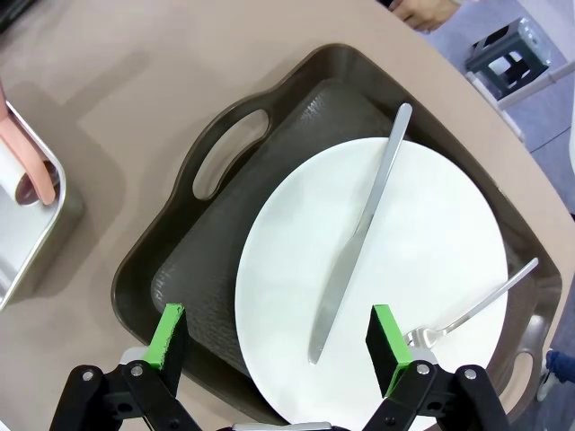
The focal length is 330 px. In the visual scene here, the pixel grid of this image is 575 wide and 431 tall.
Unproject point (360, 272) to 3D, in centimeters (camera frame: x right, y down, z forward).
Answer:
(5.7, 4.0, 24.9)

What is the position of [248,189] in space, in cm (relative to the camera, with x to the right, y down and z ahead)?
(-3.1, -2.4, 25.1)

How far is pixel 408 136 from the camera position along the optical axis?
0.923ft

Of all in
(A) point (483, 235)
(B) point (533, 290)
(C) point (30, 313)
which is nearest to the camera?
(C) point (30, 313)

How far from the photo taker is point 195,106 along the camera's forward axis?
0.828ft

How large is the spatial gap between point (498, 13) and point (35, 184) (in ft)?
7.959

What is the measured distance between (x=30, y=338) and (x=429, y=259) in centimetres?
34.9

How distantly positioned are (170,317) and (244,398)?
12.7cm

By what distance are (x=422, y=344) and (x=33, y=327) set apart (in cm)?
33.1

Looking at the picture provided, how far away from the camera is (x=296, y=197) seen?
23.6 centimetres

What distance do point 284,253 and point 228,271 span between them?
45 mm

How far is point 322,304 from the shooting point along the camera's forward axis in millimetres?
240

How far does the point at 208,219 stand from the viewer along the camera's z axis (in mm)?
241

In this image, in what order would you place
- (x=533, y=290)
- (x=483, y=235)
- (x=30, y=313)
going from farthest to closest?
1. (x=533, y=290)
2. (x=483, y=235)
3. (x=30, y=313)

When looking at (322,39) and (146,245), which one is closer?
(146,245)

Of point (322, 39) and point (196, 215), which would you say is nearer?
point (196, 215)

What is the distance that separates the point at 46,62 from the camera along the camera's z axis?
22.6 cm

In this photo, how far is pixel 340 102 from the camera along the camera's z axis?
0.903 ft

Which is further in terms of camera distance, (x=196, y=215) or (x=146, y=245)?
(x=196, y=215)

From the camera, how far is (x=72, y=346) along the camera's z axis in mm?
207

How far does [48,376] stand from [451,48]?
1788mm

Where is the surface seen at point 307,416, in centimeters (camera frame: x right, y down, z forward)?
(1.5, 14.7, 21.6)

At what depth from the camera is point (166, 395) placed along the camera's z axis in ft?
0.270
